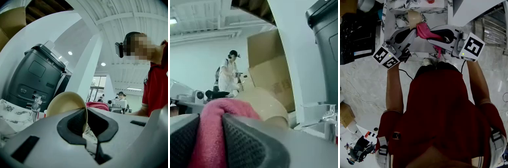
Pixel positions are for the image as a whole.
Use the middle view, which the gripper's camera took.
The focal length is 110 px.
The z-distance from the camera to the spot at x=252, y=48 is 85.9 centimeters.
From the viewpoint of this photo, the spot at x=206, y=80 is 335.4 centimeters away.
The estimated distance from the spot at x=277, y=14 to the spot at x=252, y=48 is 34.6 centimeters.
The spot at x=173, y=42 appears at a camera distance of 287.5 centimeters.
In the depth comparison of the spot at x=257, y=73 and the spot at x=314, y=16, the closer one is the spot at x=314, y=16.
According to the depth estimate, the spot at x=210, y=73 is 339.1 centimeters from the camera.
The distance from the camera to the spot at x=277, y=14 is 84.6 centimeters.
